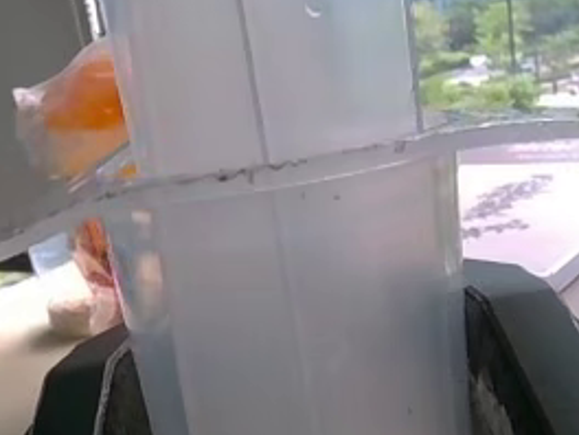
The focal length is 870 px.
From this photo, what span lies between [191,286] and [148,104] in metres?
0.018

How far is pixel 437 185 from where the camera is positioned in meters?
0.083

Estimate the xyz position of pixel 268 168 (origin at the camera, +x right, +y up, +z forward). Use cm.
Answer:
(-0.2, 0.4, 7.8)

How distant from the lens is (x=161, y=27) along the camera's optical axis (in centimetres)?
8.0

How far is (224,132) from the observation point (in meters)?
0.080

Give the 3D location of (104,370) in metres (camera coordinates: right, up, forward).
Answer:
(-0.018, -0.015, 0.085)

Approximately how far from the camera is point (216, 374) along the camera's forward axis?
0.081 m

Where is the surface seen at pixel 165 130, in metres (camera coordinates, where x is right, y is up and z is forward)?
(-0.012, 0.008, 0.082)

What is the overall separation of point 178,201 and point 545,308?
3.5 centimetres

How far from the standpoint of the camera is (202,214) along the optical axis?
78mm

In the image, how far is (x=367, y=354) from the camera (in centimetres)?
8.2

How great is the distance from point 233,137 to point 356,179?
12 millimetres

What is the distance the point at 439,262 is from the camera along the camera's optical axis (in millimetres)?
84

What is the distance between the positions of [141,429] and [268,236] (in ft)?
0.081

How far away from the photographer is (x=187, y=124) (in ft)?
0.264

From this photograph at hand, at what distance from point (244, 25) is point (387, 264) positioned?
2.5 centimetres

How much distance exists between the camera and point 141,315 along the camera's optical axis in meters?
0.084
